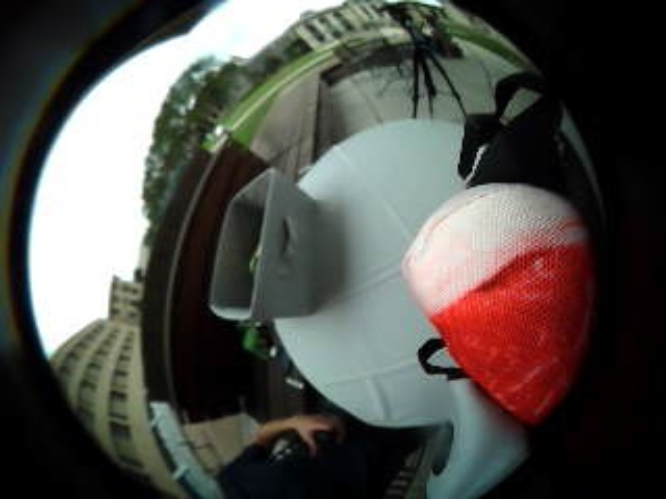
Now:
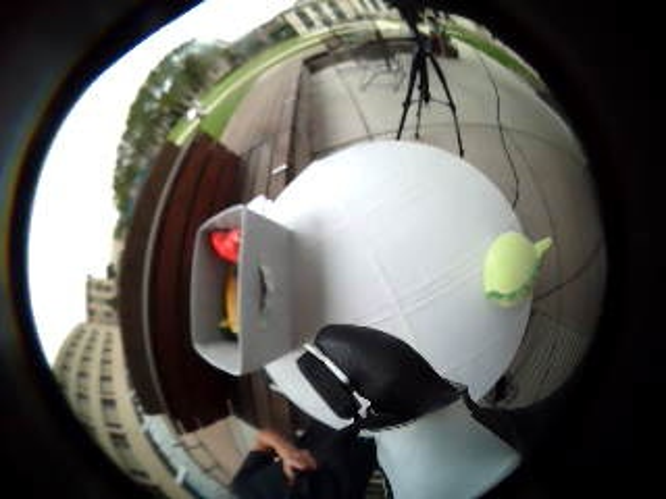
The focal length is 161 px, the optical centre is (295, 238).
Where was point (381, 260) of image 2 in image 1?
[400, 209]
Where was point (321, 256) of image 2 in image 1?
[342, 216]
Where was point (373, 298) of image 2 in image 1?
[396, 246]
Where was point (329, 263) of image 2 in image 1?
[350, 220]
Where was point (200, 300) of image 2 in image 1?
[225, 265]
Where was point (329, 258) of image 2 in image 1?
[350, 216]
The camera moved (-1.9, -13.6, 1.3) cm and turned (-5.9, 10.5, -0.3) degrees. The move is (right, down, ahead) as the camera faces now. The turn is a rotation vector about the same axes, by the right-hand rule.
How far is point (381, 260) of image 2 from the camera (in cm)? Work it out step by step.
Match in image 1: (400, 209)
Lens distortion: too large to triangulate
Depth by eye ~ 30.4 cm
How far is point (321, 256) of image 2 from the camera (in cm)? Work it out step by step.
Match in image 1: (342, 216)
Lens distortion: small
Without the rotation = (342, 216) rotated by (5.9, -10.5, 0.3) degrees = (312, 200)
Shift in y = 200 - 256 = -56 px
Pixels from centre = 200 - 238 = -38 px
Depth = (focal length * move down - pixels from centre * move ahead) / shift = (161 * (-13.6) - (-38) * 1.3) / (-56) = (-2189.6 - (-49.4)) / (-56) = -2140.2 / (-56) = 38.2 cm
